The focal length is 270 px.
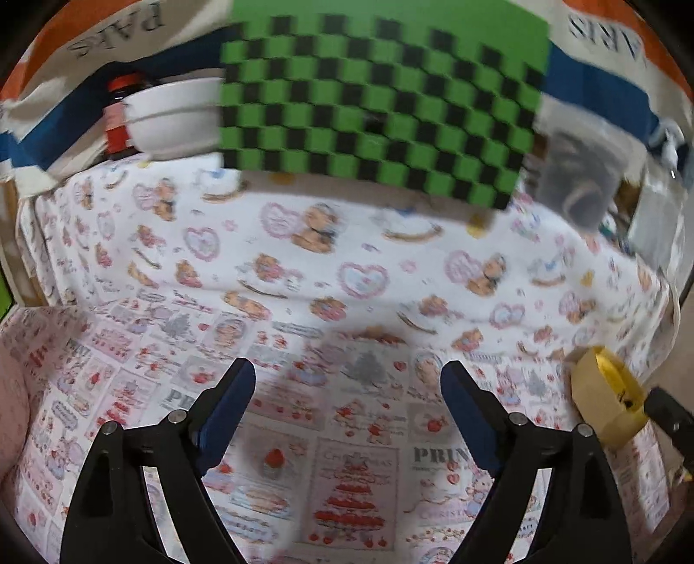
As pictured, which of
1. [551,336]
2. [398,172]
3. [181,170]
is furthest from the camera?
[551,336]

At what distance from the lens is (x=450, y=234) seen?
16.5cm

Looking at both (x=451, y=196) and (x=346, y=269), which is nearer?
(x=451, y=196)

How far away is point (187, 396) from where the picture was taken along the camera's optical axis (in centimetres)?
15.3

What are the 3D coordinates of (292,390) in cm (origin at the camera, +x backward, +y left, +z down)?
(-17.7, 3.7, 7.2)

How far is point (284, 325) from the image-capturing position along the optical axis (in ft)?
0.75

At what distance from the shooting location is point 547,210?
0.16 metres

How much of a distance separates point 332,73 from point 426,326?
19.7cm

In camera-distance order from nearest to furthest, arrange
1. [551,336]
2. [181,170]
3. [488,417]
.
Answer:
[488,417] < [181,170] < [551,336]

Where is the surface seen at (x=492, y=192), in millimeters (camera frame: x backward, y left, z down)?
(-126, -83, -54)

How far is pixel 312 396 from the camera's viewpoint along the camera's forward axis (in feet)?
0.58

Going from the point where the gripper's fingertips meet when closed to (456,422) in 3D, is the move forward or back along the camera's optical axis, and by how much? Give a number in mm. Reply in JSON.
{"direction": "back", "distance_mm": 41}

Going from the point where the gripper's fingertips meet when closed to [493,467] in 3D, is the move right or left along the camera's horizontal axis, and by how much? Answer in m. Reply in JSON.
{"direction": "right", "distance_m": 0.045}

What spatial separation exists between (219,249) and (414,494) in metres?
0.22

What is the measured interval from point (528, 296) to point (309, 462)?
0.684 feet

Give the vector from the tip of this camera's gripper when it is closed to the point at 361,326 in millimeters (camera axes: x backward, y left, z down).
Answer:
(-99, -14, -2)

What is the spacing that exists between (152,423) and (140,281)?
0.17 meters

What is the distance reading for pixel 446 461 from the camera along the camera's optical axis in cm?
14.3

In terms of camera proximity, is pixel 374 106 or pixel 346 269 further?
pixel 346 269

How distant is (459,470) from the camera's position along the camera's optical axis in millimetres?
137

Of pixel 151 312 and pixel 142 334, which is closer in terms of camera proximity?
pixel 142 334

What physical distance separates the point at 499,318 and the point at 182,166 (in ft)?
0.93

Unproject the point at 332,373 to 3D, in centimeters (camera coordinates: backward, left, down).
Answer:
(-19.6, 1.0, 6.4)

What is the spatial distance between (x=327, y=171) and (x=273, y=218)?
57mm

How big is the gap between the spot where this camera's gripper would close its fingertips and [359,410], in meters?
0.07

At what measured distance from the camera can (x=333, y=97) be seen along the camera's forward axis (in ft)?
0.34

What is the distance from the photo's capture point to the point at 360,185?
0.15 m
